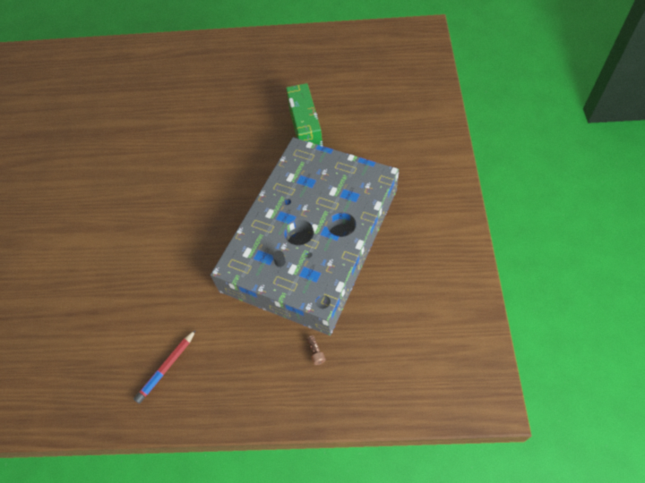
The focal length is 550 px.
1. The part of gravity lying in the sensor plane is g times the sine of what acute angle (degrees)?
31
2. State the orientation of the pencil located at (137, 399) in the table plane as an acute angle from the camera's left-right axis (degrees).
56
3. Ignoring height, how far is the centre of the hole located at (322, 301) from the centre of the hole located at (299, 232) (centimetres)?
8
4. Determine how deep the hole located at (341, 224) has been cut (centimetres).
2
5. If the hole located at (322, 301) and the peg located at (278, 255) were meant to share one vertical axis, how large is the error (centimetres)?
6
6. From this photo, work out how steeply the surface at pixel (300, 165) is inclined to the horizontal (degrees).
0
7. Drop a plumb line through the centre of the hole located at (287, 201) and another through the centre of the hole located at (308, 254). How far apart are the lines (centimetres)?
7
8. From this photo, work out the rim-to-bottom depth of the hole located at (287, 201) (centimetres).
1
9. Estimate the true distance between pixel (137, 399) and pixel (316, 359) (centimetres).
18
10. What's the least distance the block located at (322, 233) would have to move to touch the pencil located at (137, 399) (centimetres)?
5
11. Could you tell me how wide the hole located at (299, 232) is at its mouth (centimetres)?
3
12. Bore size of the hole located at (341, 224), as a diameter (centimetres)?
3
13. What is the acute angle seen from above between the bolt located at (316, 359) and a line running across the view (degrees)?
69
